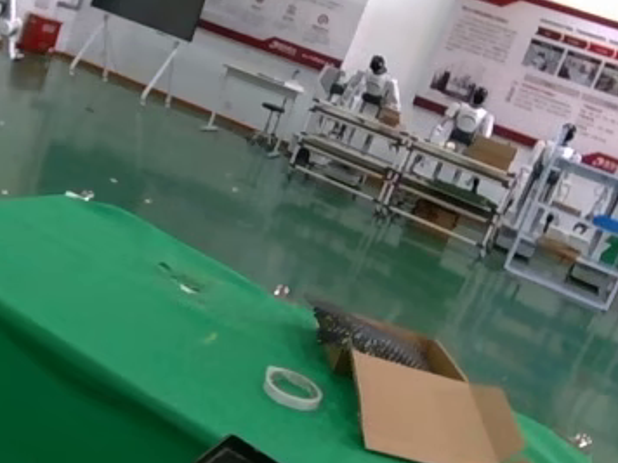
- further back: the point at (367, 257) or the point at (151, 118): The point at (151, 118)
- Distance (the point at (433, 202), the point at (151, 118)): 10 feet
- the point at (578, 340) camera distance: 16 feet
